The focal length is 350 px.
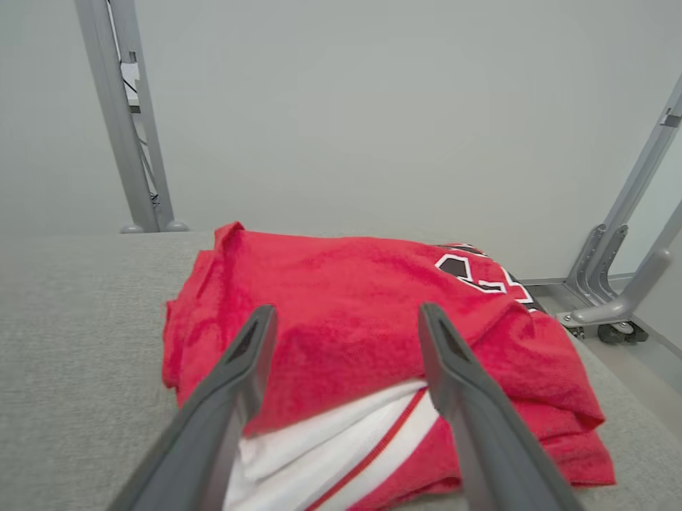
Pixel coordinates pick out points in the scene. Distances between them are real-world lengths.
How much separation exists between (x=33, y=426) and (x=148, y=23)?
19.49 inches

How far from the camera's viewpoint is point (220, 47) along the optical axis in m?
0.498

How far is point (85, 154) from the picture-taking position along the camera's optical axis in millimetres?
527

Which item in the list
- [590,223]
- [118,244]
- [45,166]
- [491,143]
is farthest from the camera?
[590,223]

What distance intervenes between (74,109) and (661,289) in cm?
103.5

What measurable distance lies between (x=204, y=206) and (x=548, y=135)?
63.8cm

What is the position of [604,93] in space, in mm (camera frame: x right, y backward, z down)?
(474, -638, -293)

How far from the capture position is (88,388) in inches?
7.02

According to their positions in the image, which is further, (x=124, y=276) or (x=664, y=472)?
(x=124, y=276)

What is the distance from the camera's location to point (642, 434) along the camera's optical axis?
18.2cm

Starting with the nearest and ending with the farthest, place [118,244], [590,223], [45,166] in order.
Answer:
[118,244] < [45,166] < [590,223]

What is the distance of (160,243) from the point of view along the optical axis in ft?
1.071

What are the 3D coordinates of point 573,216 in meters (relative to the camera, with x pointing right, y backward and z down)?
(0.515, -0.775, -0.086)

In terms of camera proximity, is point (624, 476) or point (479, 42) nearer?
point (624, 476)

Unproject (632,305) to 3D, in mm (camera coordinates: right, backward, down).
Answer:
(595, -692, 102)

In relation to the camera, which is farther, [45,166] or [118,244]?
[45,166]

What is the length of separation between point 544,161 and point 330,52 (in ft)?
1.489

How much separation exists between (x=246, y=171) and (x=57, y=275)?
1.196 ft

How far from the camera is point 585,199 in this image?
2.478 ft

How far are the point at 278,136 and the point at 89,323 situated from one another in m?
0.428

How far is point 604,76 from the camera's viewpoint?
0.623 m

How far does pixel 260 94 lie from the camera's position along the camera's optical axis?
0.540 metres

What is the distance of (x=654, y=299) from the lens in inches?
25.99
